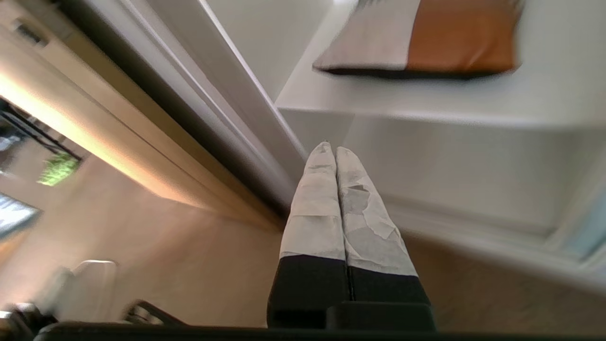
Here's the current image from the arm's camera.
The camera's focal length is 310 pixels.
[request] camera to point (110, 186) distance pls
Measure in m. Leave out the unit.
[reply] 2.215
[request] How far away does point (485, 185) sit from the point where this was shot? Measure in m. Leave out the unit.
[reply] 0.936
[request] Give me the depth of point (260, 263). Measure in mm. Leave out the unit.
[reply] 1305
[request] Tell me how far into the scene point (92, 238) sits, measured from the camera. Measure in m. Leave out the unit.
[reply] 1.959
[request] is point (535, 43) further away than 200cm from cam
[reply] no
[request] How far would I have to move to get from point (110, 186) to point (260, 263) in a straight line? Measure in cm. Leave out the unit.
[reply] 156.8
